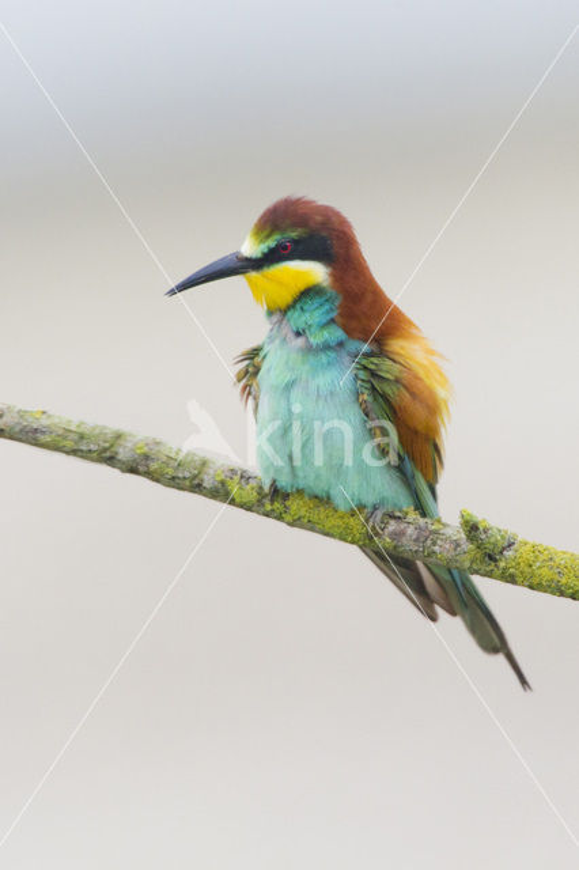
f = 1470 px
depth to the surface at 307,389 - 56 cm
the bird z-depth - 55 cm
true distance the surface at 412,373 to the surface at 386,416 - 2 cm
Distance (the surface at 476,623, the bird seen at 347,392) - 10 cm
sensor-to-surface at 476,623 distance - 57 cm
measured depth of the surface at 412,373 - 56 cm
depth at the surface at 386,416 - 56 cm
